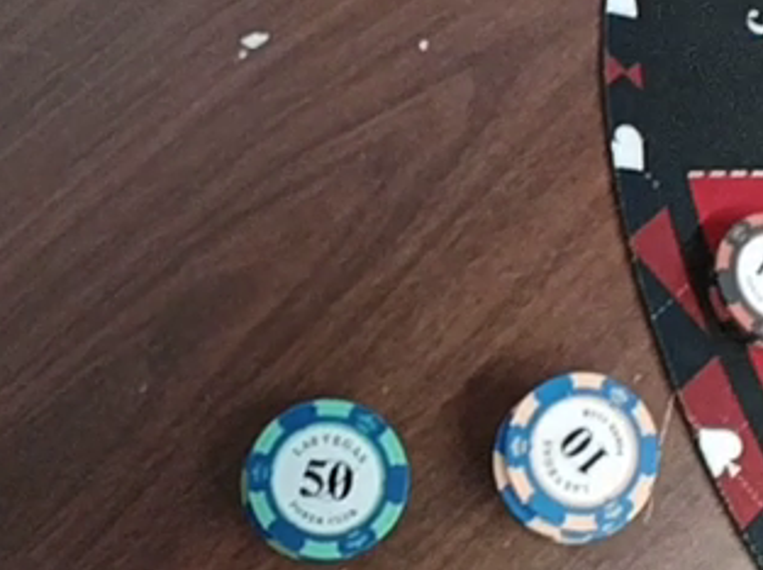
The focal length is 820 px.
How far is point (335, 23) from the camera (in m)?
0.26
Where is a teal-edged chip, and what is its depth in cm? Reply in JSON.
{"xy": [325, 481], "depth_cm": 20.1}
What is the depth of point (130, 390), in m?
0.23
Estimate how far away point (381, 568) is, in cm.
20.9
